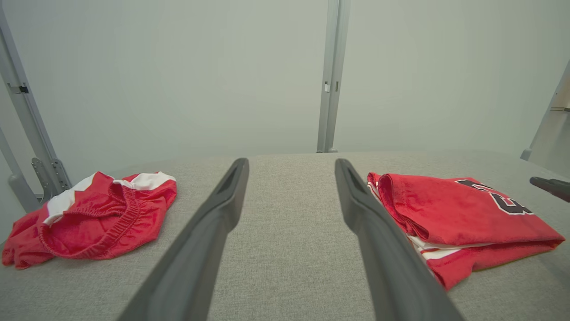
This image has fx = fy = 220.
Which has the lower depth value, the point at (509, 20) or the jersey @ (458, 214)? The jersey @ (458, 214)
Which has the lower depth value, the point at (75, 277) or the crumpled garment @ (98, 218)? The point at (75, 277)
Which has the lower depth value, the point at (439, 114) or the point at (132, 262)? The point at (132, 262)
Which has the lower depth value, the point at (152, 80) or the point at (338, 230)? The point at (338, 230)
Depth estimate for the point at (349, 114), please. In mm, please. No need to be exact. ~833 mm
